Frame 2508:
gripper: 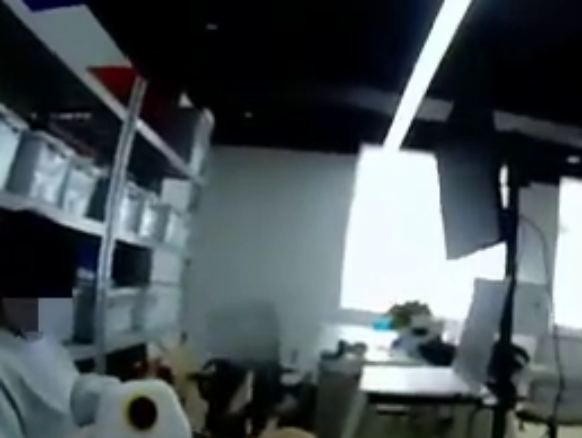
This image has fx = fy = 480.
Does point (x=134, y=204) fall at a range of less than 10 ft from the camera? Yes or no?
Yes
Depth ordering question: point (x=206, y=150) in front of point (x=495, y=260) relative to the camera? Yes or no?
Yes
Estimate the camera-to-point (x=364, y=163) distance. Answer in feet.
17.7 ft
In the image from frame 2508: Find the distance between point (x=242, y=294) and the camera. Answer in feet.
17.1 ft
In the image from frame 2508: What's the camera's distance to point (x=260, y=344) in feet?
10.3 ft
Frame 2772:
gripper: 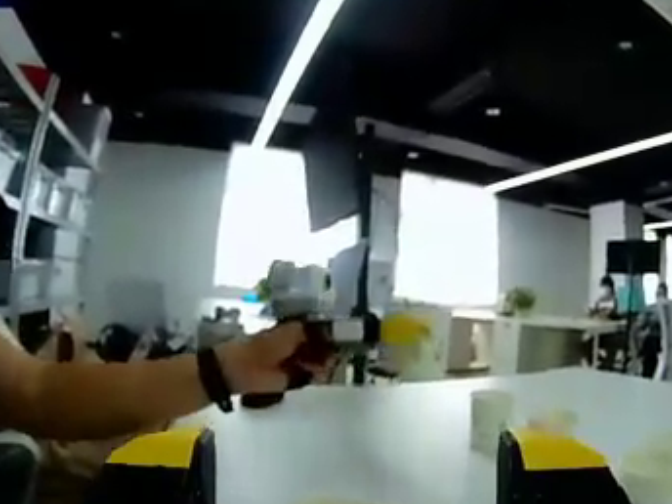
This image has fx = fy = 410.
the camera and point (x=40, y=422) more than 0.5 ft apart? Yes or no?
Yes
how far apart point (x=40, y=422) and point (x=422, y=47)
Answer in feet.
10.8 ft
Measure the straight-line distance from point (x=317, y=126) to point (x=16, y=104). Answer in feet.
5.9 ft
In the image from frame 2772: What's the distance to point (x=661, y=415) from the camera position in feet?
1.9 ft
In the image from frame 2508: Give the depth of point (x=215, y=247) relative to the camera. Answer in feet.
17.5 ft
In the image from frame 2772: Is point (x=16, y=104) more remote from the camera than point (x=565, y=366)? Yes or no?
No
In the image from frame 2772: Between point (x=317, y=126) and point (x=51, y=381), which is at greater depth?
Point (x=317, y=126)
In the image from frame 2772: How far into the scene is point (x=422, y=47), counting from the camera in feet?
9.6 ft
